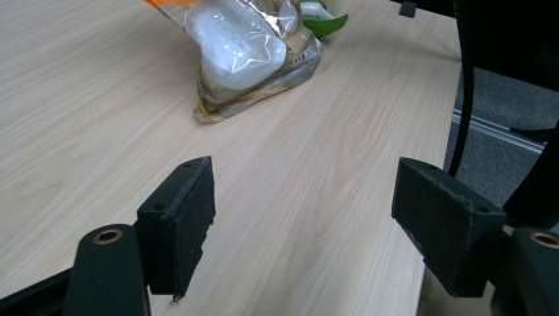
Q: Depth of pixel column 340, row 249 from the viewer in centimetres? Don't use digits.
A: eighteen centimetres
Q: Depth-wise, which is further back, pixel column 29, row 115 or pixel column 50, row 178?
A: pixel column 29, row 115
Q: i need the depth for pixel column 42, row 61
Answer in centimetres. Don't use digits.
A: twenty-eight centimetres
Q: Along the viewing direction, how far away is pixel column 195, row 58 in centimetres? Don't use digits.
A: thirty centimetres
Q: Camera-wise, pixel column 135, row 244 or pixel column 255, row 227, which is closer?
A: pixel column 135, row 244
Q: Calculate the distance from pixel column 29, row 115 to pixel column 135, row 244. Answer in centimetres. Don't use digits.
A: twenty-five centimetres
